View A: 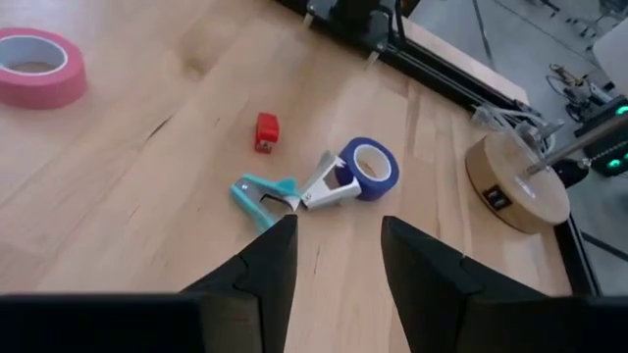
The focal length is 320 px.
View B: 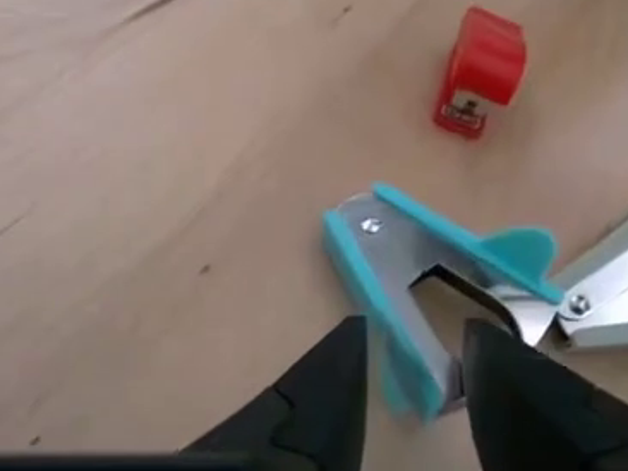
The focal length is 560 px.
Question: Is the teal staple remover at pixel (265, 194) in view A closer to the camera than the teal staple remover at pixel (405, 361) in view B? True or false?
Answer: False.

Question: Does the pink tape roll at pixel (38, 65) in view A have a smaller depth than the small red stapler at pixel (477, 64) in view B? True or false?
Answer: False.

